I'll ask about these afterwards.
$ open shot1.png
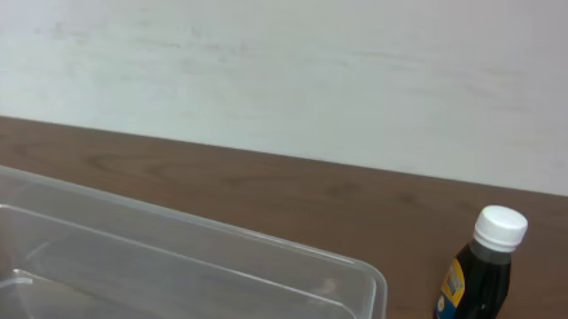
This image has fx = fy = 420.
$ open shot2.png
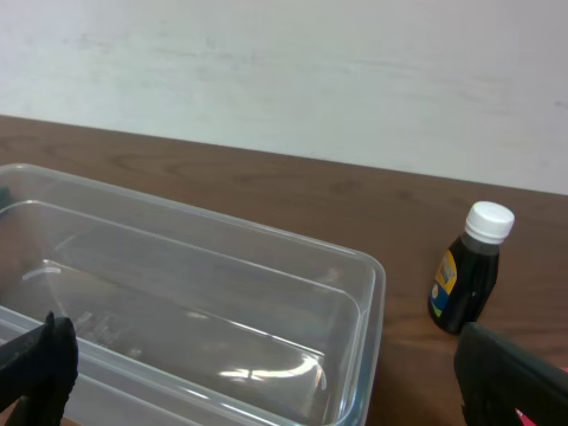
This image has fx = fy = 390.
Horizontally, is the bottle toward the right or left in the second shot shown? right
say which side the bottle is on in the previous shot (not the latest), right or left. right
